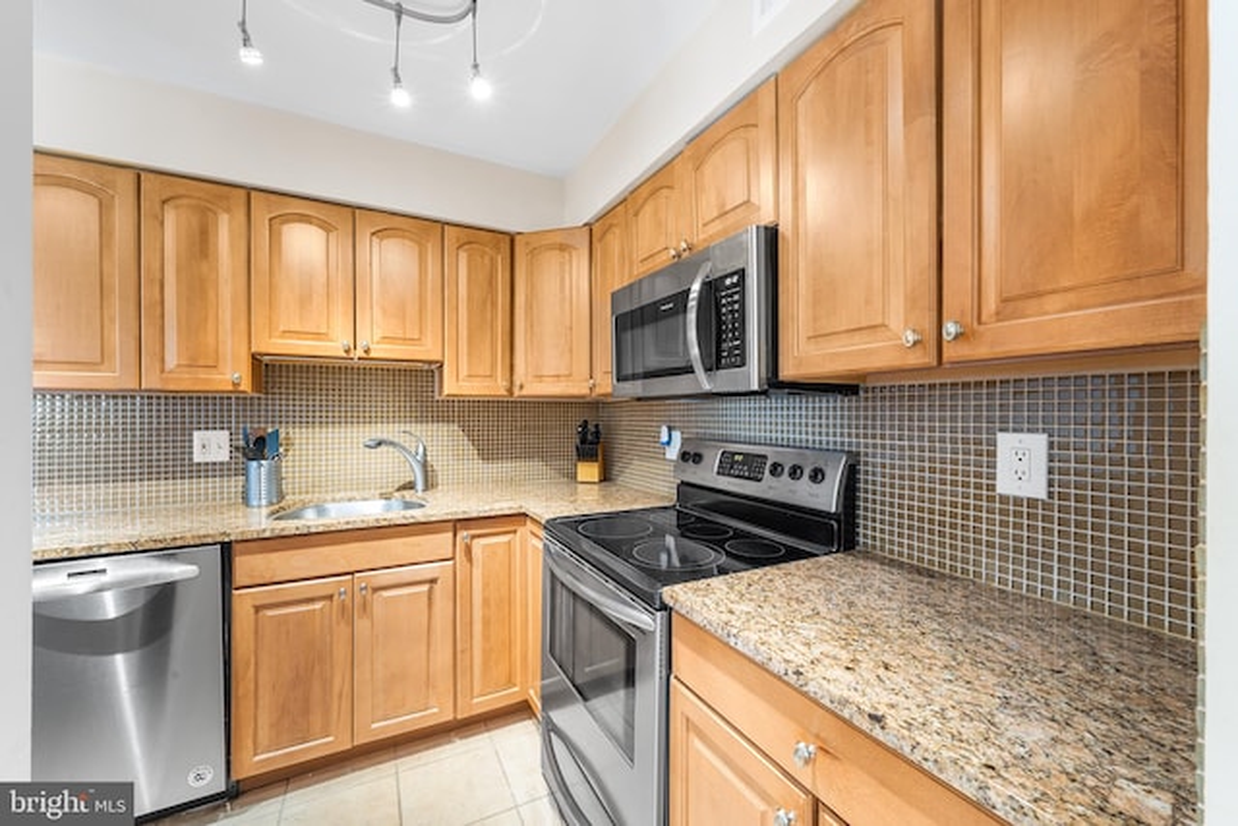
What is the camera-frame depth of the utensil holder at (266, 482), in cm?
197.6
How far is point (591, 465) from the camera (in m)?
2.59
